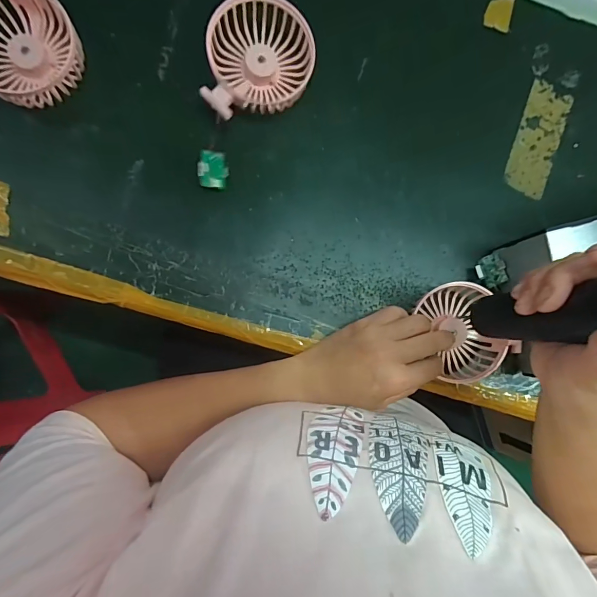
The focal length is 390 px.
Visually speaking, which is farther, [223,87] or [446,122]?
[446,122]

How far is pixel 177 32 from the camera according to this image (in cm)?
37.2

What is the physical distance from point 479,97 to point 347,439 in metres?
0.348

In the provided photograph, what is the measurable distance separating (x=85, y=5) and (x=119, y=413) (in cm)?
35.1

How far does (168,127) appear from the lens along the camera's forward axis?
1.205 feet

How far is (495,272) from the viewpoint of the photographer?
361mm

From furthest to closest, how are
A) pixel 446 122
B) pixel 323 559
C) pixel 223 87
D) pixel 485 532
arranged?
pixel 446 122
pixel 223 87
pixel 485 532
pixel 323 559

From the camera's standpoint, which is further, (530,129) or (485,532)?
(530,129)

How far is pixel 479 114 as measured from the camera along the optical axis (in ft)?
1.270

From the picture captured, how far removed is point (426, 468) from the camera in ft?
0.815

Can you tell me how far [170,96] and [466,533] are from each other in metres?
0.415

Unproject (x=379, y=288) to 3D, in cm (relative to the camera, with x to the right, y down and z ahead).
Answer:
(7.8, -0.8, 37.0)

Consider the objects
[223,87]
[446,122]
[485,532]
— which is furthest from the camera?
[446,122]

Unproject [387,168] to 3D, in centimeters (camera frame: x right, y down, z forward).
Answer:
(8.5, -12.2, 37.7)

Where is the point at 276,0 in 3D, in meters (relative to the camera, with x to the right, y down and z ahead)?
(-0.018, -0.251, 0.351)

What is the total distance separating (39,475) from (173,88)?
0.331 metres

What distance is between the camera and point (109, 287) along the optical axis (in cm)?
34.8

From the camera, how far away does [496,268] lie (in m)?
0.361

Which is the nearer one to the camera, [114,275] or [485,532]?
[485,532]

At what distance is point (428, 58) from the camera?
390mm

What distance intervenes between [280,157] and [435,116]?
156 millimetres

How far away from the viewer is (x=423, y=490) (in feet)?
0.773

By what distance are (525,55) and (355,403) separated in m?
0.379
